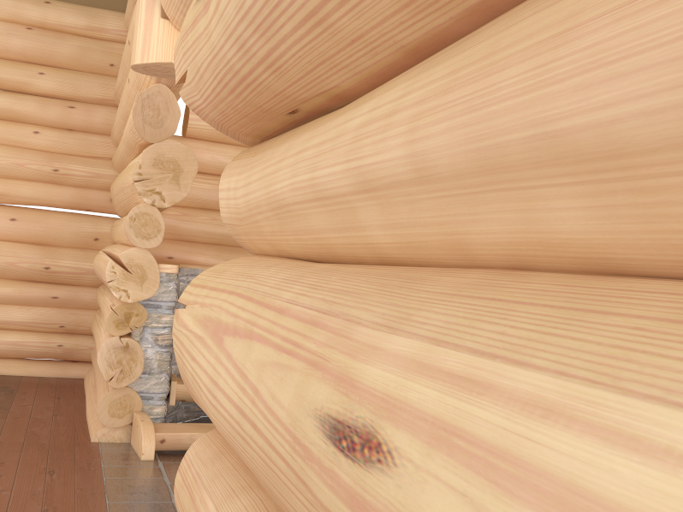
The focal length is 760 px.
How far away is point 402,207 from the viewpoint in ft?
3.39

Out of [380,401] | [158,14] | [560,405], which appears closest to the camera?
[560,405]

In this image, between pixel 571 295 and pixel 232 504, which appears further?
pixel 232 504

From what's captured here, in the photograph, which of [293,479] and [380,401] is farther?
[293,479]

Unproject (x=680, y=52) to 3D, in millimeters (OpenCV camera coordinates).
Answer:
(232, -139, 534)

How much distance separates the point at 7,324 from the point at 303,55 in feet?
27.3

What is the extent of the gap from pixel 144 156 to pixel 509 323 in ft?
17.9

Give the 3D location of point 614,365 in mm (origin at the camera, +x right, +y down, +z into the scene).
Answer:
(175, 70, 492)

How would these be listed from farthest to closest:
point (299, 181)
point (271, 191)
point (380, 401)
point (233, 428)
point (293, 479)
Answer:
1. point (271, 191)
2. point (299, 181)
3. point (233, 428)
4. point (293, 479)
5. point (380, 401)

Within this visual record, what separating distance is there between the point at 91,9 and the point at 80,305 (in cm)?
348

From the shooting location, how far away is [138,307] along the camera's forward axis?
6189 millimetres

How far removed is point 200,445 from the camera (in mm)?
1911

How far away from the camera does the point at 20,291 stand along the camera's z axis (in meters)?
8.70

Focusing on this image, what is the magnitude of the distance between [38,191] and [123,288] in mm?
3389

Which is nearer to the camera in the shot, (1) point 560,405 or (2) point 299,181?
(1) point 560,405

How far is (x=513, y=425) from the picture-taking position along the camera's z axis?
1.72 ft

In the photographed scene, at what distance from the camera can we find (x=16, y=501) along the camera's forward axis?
4538 millimetres

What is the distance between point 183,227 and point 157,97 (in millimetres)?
2354

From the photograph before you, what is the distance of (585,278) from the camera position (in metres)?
0.69

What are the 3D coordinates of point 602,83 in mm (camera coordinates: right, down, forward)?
(205, -136, 611)

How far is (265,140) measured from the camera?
2.16 metres

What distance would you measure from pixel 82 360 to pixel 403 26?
8.66 meters

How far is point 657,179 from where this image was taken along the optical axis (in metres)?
0.59
